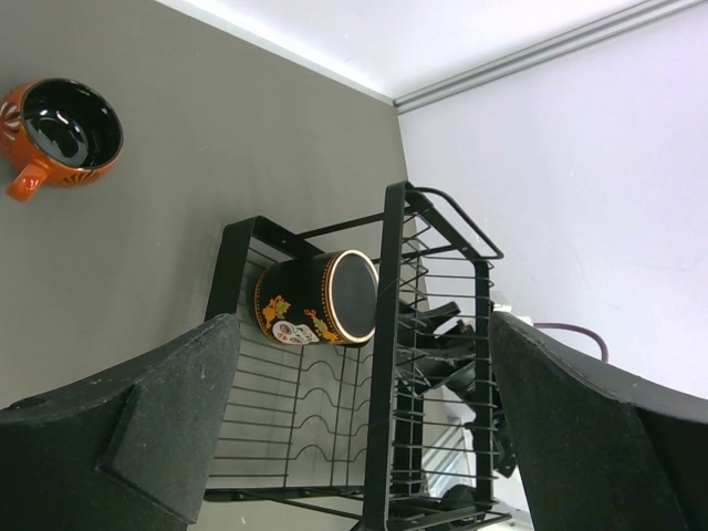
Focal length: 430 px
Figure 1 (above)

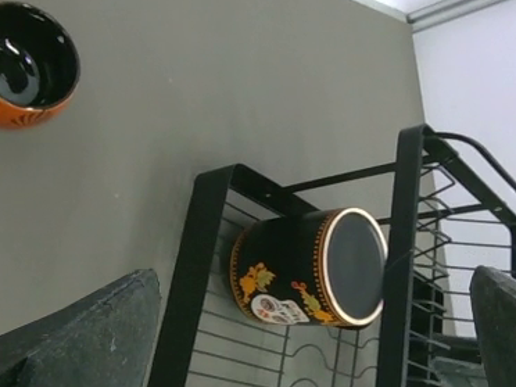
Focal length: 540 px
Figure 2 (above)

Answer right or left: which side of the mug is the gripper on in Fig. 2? right
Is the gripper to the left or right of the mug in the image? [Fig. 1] right
